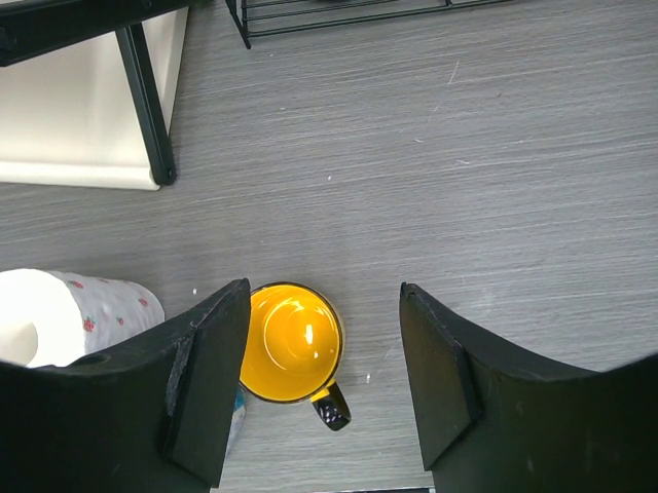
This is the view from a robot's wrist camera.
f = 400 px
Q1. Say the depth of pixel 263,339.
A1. Pixel 263,339 sits about 35.7 centimeters away.

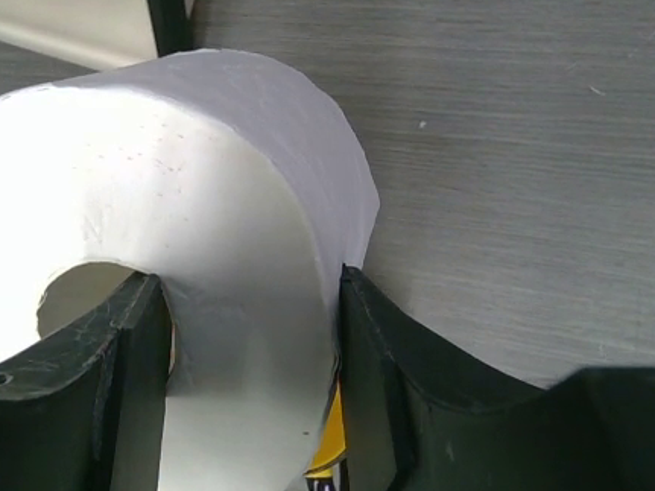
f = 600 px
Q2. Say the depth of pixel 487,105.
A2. Pixel 487,105 sits about 35.2 centimeters away.

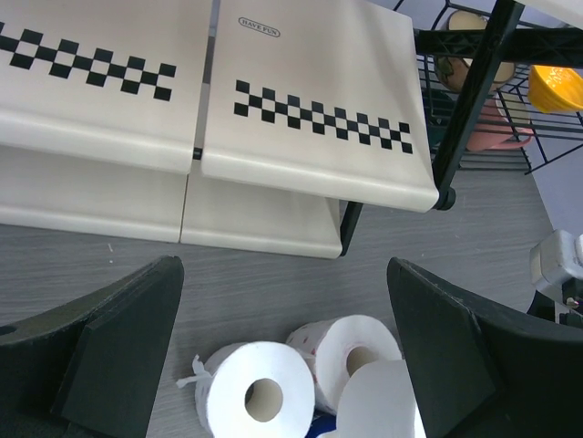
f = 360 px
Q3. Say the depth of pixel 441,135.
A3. Pixel 441,135 sits about 60.4 centimeters away.

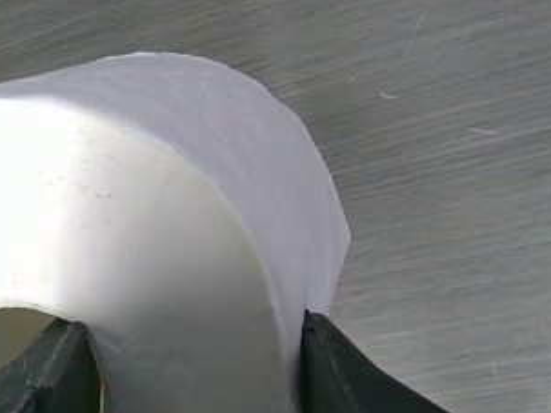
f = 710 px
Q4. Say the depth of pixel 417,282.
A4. Pixel 417,282 sits about 35.3 centimeters away.

